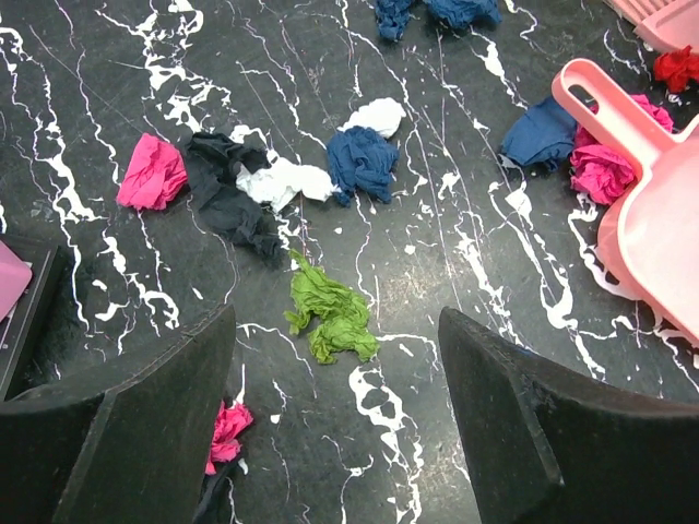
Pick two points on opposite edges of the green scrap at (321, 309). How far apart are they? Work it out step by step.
Real size ~ 6.9 cm
Opposite edges: (292, 279), (368, 358)
Size in pixels = sqrt((368 - 292)**2 + (358 - 279)**2) = 110 px
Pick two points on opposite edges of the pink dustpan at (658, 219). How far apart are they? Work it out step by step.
Real size ~ 15.7 cm
Opposite edges: (621, 88), (694, 345)
Size in pixels = sqrt((694 - 621)**2 + (345 - 88)**2) = 267 px
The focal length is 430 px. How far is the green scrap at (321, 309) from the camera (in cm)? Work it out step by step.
Depth = focal length * real size / size in pixels = 430 * 6.9 / 110 = 27.0 cm
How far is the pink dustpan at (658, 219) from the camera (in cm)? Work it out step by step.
Depth = focal length * real size / size in pixels = 430 * 15.7 / 267 = 25.3 cm
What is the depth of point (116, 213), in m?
0.30
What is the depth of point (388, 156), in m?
0.27
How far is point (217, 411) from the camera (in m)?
0.13
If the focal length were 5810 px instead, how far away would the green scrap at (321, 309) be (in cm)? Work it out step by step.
Depth = focal length * real size / size in pixels = 5810 * 6.9 / 110 = 364.4 cm
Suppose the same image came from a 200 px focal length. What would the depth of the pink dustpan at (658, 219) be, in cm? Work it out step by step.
Depth = focal length * real size / size in pixels = 200 * 15.7 / 267 = 11.8 cm
